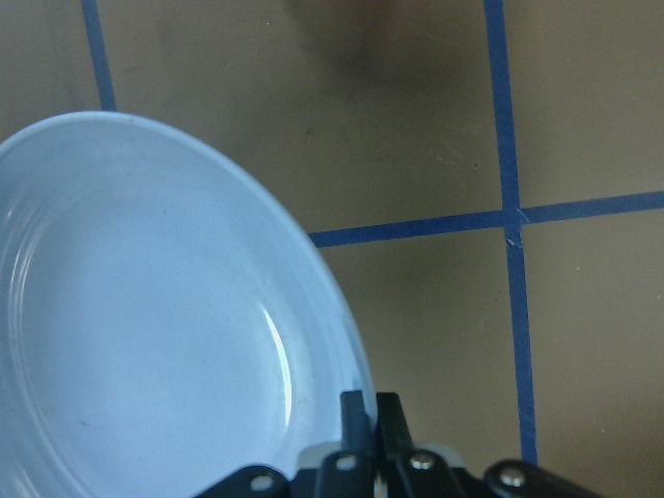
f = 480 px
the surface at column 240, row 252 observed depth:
170 millimeters
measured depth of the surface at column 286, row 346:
173 millimeters
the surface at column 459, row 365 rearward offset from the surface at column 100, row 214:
127 millimeters
